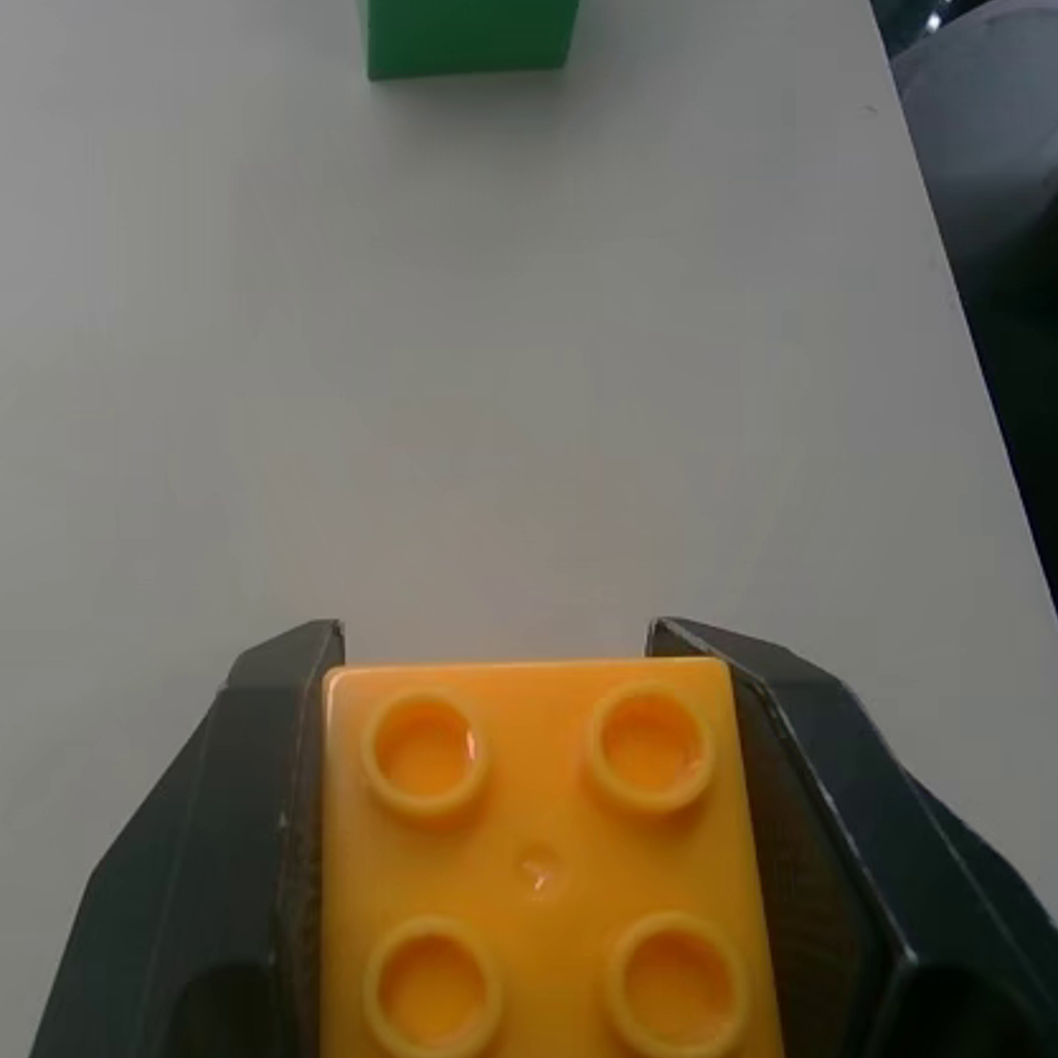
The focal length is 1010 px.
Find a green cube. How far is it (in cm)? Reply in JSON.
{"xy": [432, 19], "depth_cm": 14.0}
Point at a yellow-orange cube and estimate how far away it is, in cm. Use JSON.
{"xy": [546, 942], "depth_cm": 7.1}
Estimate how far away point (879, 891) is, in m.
0.060
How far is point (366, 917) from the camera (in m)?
0.072
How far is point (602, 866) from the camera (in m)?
0.073
